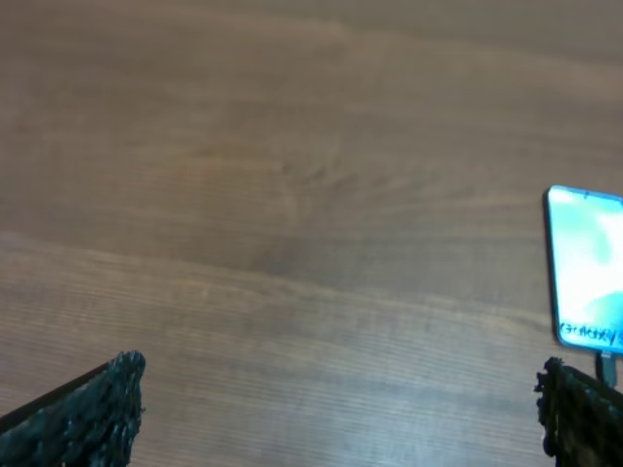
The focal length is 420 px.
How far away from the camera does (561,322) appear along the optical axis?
12.42 inches

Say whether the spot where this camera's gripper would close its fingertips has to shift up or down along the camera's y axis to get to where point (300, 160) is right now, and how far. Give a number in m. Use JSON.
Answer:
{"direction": "up", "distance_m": 0.106}

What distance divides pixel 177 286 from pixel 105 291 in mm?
55

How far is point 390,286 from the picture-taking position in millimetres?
343

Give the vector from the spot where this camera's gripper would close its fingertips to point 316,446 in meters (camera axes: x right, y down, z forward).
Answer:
(-0.003, 0.109, 0.187)

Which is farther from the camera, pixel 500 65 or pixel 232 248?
pixel 500 65

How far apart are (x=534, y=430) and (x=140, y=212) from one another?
1.178 ft

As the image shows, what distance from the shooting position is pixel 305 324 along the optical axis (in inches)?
12.86

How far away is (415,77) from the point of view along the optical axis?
1.589 ft

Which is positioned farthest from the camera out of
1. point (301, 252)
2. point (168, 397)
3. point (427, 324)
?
point (301, 252)

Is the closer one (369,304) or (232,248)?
(369,304)

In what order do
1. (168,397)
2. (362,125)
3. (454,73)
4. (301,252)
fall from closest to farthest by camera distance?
1. (168,397)
2. (301,252)
3. (362,125)
4. (454,73)

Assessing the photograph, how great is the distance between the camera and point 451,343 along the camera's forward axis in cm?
31.6

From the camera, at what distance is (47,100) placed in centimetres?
46.5

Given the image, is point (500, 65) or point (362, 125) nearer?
point (362, 125)

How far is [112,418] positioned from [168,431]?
8.96 inches

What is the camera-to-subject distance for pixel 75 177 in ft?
1.340

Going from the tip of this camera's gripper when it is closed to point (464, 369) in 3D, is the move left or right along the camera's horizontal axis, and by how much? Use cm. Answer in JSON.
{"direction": "right", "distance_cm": 10.7}

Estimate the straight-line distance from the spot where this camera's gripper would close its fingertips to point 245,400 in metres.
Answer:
0.226

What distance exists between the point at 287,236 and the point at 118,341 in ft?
0.498

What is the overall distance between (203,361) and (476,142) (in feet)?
1.099

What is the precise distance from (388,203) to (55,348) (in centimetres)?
28.9

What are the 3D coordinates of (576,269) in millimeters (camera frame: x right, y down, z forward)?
(225, 30, 339)

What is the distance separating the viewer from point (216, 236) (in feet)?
1.217

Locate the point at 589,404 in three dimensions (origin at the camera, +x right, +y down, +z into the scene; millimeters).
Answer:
(52, 32, 74)

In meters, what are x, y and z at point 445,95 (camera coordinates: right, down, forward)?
(0.153, -0.157, 0.468)

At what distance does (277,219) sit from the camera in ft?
1.244
